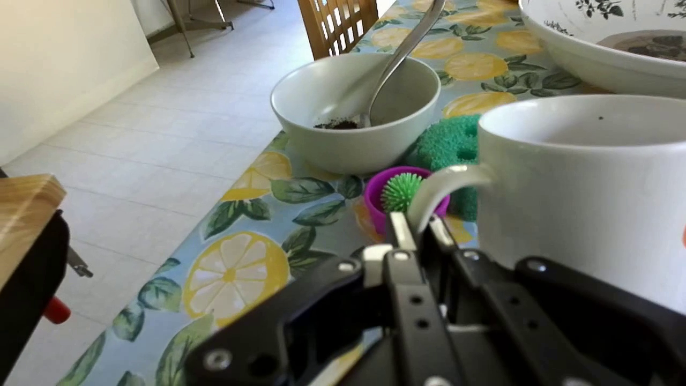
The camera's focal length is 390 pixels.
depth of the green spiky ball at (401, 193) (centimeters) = 27.4
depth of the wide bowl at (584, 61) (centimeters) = 36.7
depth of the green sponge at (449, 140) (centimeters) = 31.0
